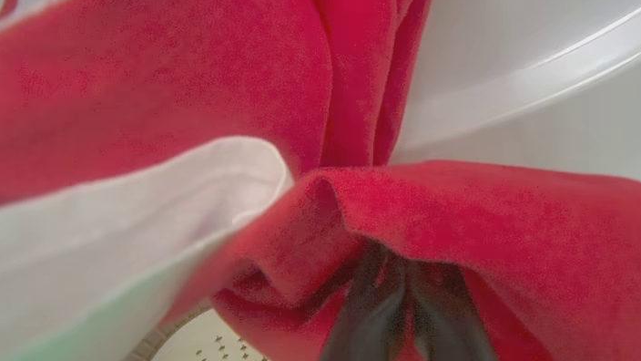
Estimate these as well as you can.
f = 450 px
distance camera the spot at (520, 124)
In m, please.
around 0.196 m

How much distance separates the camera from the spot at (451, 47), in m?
around 0.186 m

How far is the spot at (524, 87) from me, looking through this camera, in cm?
around 19.0 cm

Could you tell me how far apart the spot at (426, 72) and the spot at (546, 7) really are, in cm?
around 5.7 cm

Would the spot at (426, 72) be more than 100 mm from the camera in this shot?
yes

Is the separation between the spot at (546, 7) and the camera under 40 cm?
yes

